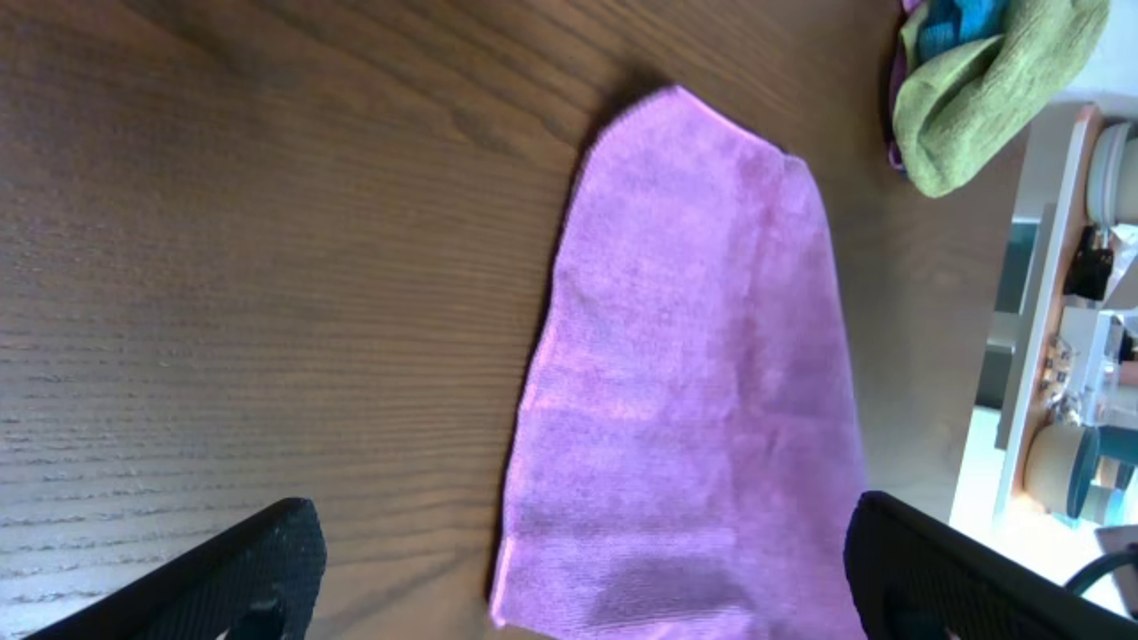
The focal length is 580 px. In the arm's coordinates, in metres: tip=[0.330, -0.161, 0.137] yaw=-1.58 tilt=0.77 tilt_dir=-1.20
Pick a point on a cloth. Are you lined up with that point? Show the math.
Cloth: at (685, 479)
Going straight down, the gripper lands at: (290, 354)
Offset right in the image: about 0.221 m
Offset up in the image: about -0.115 m
Image right, in the arm's axes = (cos(yaw), sin(yaw)) = (cos(-1.58), sin(-1.58)) = (-0.009, -1.000)
Image up, in the arm's axes = (-sin(yaw), cos(yaw)) = (1.000, -0.009)
Move = offset right * image right + offset up * image up = 0.221 * (-0.009, -1.000) + (-0.115) * (1.000, -0.009) = (-0.117, -0.220) m
Goal = tip + move = (0.330, -0.161) + (-0.117, -0.220) = (0.213, -0.381) m
Distance to move = sqrt((-0.117)^2 + (-0.220)^2) = 0.249 m
Lined up (within 0.02 m)? 0.249 >= 0.02, so no
